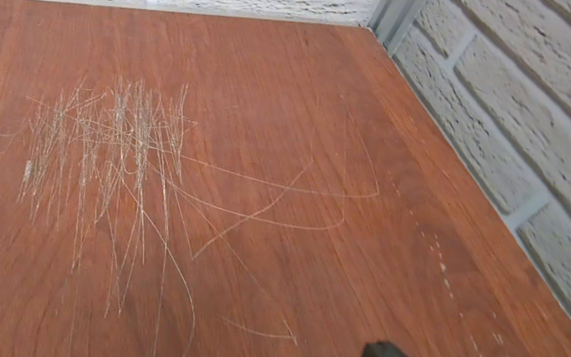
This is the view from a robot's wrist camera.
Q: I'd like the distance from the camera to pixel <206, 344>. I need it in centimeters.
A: 22.3 centimeters
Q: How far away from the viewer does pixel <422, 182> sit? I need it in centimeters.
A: 37.1 centimeters
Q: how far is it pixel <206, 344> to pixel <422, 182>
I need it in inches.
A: 8.7 inches
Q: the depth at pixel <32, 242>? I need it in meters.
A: 0.211 meters
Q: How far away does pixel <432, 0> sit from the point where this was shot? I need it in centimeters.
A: 42.9 centimeters
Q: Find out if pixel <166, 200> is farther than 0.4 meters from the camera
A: no
